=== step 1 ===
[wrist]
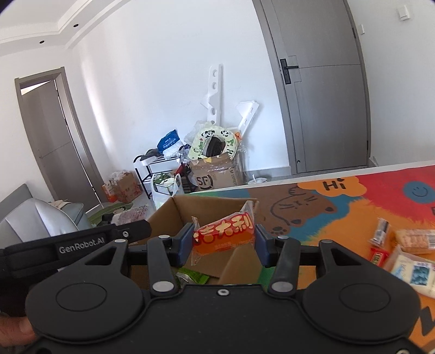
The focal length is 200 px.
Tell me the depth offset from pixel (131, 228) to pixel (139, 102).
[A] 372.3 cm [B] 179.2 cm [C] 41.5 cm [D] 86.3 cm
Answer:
B
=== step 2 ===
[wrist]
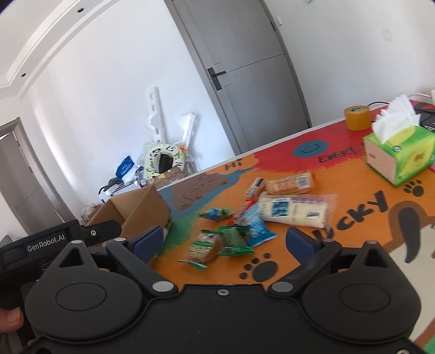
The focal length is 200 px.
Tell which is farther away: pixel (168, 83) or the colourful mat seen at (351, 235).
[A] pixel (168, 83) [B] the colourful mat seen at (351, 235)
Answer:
A
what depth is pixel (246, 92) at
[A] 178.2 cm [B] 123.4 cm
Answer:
A
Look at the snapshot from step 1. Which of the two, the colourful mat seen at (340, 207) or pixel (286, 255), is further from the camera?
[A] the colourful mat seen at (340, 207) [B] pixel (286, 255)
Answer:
A
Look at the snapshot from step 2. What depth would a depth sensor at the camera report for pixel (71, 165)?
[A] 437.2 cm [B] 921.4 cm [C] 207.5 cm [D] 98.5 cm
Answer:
C
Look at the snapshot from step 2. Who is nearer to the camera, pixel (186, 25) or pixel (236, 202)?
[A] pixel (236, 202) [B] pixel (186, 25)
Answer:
A
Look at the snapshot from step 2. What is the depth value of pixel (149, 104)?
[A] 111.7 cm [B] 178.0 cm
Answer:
B
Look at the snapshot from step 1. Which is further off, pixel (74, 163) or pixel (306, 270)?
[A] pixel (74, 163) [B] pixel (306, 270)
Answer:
A
